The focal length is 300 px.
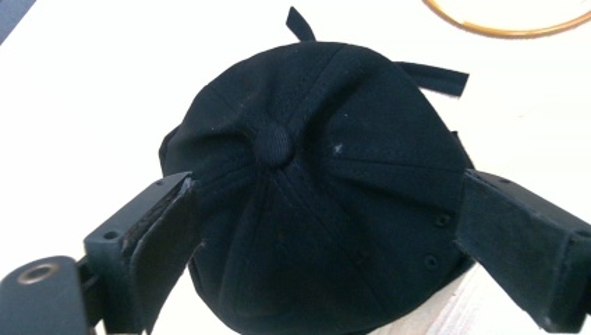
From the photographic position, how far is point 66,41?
12.26 inches

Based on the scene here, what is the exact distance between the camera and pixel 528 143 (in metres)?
0.20

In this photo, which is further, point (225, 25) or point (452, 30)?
point (225, 25)

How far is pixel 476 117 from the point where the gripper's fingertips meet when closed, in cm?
16.1

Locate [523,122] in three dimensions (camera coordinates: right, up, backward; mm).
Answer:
(157, 31, -207)

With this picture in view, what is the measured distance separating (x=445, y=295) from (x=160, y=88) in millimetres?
279

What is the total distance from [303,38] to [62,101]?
242 millimetres

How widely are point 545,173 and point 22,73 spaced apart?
0.47 metres

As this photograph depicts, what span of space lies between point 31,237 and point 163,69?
0.621 ft

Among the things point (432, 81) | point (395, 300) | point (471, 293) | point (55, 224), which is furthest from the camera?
point (55, 224)

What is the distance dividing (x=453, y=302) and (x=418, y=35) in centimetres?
19.5

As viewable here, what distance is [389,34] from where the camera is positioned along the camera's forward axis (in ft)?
0.80

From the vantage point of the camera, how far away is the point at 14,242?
266 millimetres

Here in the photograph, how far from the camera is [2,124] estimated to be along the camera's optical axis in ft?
0.99

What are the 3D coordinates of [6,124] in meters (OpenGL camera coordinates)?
(-0.289, 0.043, -0.300)

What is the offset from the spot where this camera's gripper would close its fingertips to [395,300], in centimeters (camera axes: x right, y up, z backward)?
(4.0, -5.8, -3.6)

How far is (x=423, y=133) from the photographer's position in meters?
0.14

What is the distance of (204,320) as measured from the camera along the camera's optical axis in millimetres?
219

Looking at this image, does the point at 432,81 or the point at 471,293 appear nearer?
the point at 471,293

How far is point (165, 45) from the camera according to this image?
0.934 ft

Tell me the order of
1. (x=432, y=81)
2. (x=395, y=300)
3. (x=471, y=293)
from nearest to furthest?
(x=395, y=300) → (x=471, y=293) → (x=432, y=81)

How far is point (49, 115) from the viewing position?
293 mm

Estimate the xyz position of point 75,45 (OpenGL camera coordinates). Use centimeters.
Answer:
(-22.5, 12.5, -30.7)

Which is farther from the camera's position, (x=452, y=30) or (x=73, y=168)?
(x=73, y=168)

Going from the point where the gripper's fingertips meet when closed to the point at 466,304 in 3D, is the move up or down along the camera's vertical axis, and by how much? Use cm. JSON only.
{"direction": "down", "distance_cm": 7.8}

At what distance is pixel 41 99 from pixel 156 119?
0.451 feet

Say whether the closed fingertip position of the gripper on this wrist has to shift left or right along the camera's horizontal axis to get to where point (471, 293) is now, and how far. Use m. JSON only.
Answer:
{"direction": "right", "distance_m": 0.101}
